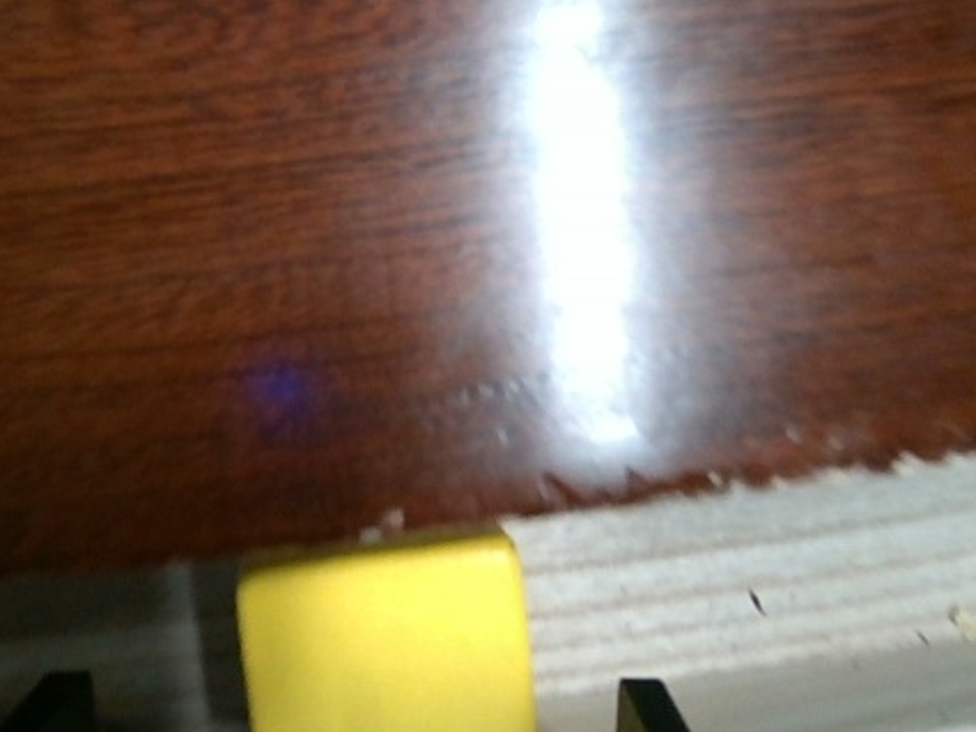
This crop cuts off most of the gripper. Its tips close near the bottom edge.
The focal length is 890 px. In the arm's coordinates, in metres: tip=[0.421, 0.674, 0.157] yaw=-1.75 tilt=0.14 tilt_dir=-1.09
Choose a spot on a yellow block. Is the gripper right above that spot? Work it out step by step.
Yellow block: at (389, 650)
Spot straight below the gripper: (365, 700)
Gap right in the image ≈ 0.004 m
Gap up in the image ≈ 0.013 m
Image right, in the arm's axes = (cos(yaw), sin(yaw)) = (cos(-1.75), sin(-1.75)) = (-0.178, -0.984)
Image up, in the arm's axes = (-sin(yaw), cos(yaw)) = (0.984, -0.178)
Move = gap right · image right + gap up · image up = 0.004 · (-0.178, -0.984) + 0.013 · (0.984, -0.178) = (0.012, -0.006) m
Goal = tip + move = (0.421, 0.674) + (0.012, -0.006) = (0.433, 0.668) m
Length of the move = √(0.012² + (-0.006)²) = 0.013 m
Lined up (within 0.02 m)? 0.013 < 0.02, so yes
